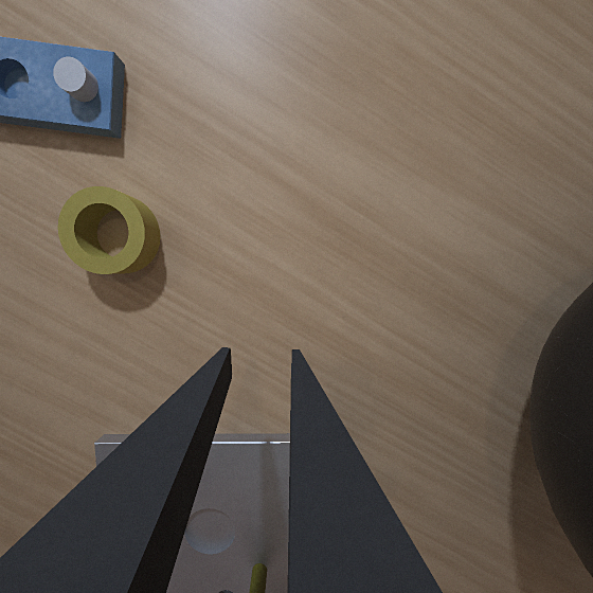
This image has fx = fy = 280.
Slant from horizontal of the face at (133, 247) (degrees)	0
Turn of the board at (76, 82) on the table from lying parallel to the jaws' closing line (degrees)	5
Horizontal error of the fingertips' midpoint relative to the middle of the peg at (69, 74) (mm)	187
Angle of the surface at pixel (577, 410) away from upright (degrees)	8
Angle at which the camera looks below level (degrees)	84
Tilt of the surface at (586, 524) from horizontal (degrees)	83
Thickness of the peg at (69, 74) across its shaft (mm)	18
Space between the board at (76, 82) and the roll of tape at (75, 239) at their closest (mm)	35
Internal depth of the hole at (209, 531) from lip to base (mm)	3
